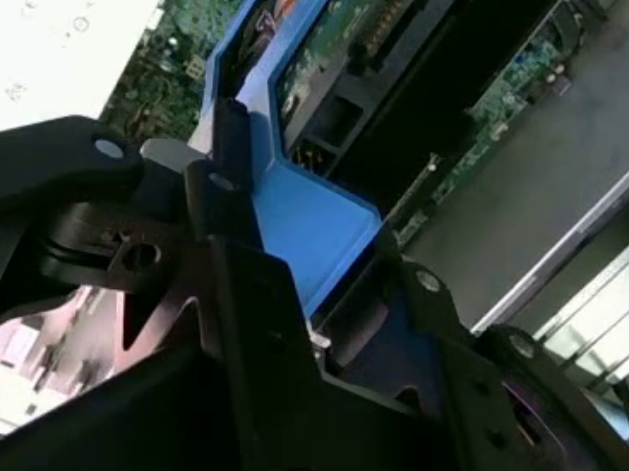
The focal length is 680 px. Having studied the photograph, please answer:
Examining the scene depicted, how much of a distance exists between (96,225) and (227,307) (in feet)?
0.099

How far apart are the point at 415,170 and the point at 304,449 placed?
76 millimetres

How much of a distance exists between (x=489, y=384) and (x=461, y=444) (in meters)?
0.017

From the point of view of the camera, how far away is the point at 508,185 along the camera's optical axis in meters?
0.460

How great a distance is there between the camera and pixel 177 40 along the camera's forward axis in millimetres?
431

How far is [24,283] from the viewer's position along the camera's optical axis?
0.099 meters

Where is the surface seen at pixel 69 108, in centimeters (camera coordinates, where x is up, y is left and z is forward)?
(6.0, 11.6, 30.8)

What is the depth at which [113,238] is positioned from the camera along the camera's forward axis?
0.343ft

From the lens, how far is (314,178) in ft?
0.412

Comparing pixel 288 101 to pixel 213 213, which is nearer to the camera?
pixel 213 213

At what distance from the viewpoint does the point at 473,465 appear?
8.3 cm

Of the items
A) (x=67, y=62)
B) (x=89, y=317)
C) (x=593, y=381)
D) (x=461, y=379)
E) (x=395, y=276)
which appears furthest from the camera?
(x=593, y=381)

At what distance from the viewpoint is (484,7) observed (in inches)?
4.73

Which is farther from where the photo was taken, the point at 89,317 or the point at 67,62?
the point at 89,317

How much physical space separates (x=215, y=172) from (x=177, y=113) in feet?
1.183

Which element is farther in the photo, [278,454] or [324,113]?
[324,113]

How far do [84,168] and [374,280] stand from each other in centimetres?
6.0

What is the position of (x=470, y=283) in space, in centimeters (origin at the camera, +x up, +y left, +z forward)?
(-3.0, -9.6, 43.6)

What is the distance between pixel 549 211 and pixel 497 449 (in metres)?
0.333

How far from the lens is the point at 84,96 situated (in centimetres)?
30.6

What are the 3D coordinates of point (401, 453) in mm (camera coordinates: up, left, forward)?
(-27, -11, 87)

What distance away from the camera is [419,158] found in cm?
13.4

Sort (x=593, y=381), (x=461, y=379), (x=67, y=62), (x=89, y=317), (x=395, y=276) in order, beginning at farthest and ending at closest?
(x=593, y=381) → (x=89, y=317) → (x=67, y=62) → (x=395, y=276) → (x=461, y=379)
